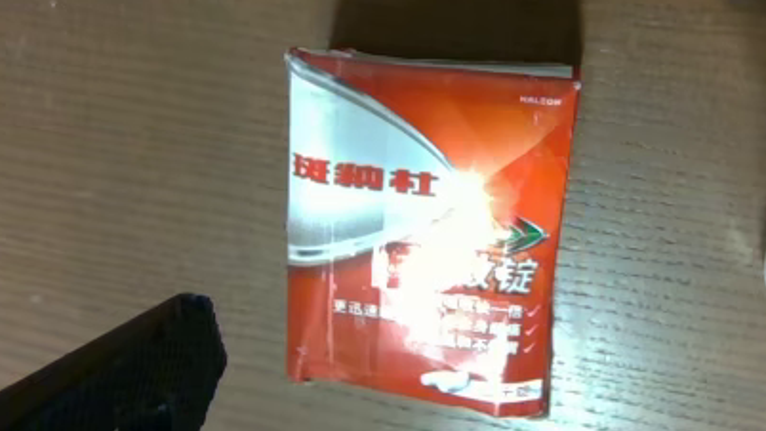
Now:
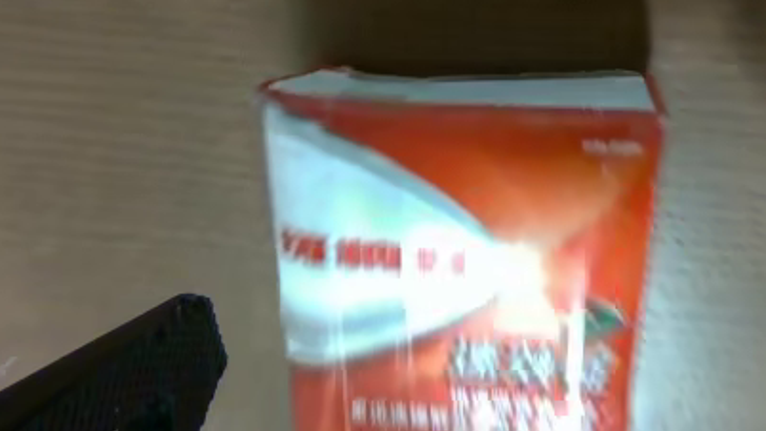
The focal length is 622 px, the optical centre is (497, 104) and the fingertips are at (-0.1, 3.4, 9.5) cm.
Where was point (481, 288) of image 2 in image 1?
[439, 205]
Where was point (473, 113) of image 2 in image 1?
[444, 72]
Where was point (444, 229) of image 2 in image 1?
[416, 158]
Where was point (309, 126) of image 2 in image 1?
[324, 76]
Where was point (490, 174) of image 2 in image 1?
[453, 118]
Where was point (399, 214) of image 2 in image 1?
[384, 145]
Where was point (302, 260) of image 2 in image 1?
[308, 180]
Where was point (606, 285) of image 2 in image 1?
[532, 205]
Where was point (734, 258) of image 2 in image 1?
[645, 222]
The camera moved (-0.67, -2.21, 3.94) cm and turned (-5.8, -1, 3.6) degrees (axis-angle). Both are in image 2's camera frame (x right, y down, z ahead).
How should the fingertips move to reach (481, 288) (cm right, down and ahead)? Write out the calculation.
In image 1: (439, 205)
Lens distortion: small
Without the rotation = (439, 205) rotated by (5.8, 1, -3.6) degrees = (455, 144)
Parallax in y = 144 - 288 = -144 px
Pixels from centre = 144 - 104 = 40 px
Depth = (focal length · move down - pixels from centre · move ahead) / parallax = (622 · (-2.21) - 40 · 3.94) / (-144) = (-1374.62 - 157.6) / (-144) = -1532.22 / (-144) = 10.6 cm
Right of the camera = (x - centre x) · depth / focal length = (481 - 497) · 10.6 / 622 = -0.3 cm
Down from the camera = (y - centre y) · depth / focal length = (288 - 104) · 10.6 / 622 = 3.1 cm
Offset = (right, down, depth) - fingertips = (-0.3, 3.1, 10.6) - (-0.1, 3.4, 9.5) = (-0.2, -0.3, 1.1) cm
Between the fingers? maybe
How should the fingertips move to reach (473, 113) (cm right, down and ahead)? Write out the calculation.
In image 1: (444, 72)
Lens distortion: small
Without the rotation = (444, 72) rotated by (5.8, 1, -3.6) degrees = (451, 12)
Parallax in y = 12 - 113 = -101 px
Pixels from centre = 12 - 104 = -92 px
Depth = (focal length · move down - pixels from centre · move ahead) / parallax = (622 · (-2.21) - (-92) · 3.94) / (-101) = (-1374.62 - (-362.48)) / (-101) = -1012.14 / (-101) = 10.0 cm
Right of the camera = (x - centre x) · depth / focal length = (473 - 497) · 10.0 / 622 = -0.4 cm
Down from the camera = (y - centre y) · depth / focal length = (113 - 104) · 10.0 / 622 = 0.1 cm
Offset = (right, down, depth) - fingertips = (-0.4, 0.1, 10.0) - (-0.1, 3.4, 9.5) = (-0.3, -3.3, 0.5) cm
Between the fingers? no
